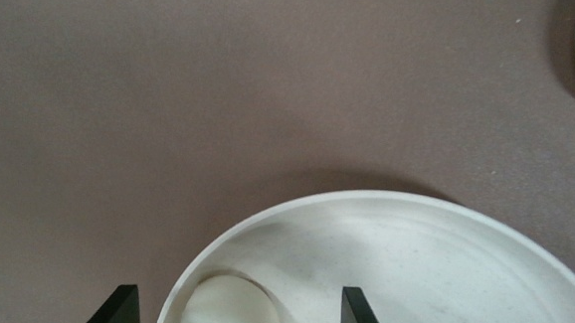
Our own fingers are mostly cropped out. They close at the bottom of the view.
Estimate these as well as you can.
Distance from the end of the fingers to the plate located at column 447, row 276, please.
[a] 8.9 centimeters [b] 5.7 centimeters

a

